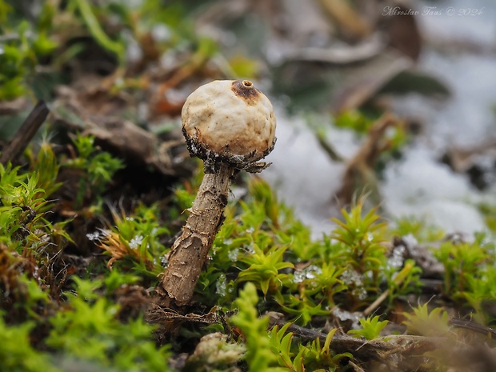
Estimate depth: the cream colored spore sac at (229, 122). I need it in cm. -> 9 centimeters
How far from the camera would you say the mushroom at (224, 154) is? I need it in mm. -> 90 millimeters
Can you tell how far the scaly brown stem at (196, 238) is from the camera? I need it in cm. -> 9 centimeters
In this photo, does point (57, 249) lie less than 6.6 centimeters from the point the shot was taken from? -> No
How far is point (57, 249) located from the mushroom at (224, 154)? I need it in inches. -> 1 inch
